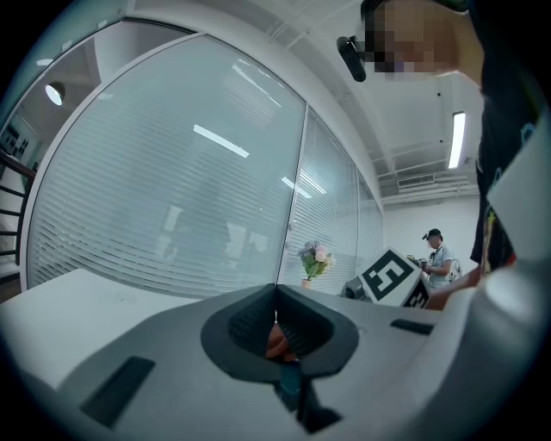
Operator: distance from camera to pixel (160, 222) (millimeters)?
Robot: 341 millimeters
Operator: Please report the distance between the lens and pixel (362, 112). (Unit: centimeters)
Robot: 159.6 centimeters
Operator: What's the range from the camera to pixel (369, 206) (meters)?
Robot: 1.817 meters
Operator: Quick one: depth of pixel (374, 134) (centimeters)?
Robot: 186.6 centimeters
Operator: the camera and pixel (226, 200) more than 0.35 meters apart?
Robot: Yes
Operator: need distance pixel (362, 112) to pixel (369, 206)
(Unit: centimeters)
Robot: 164.9 centimeters
